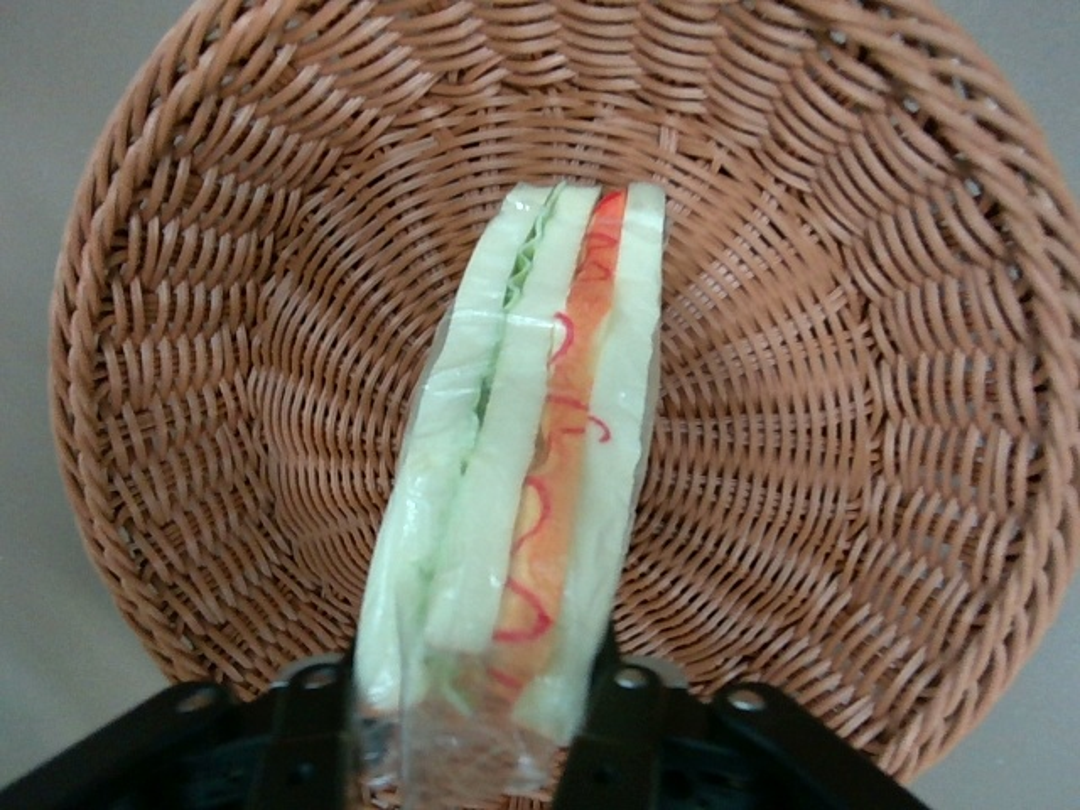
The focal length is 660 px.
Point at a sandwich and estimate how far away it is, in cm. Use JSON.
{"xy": [525, 458], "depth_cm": 14.0}
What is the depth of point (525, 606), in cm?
12.6
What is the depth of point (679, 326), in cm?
21.2
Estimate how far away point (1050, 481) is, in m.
0.165
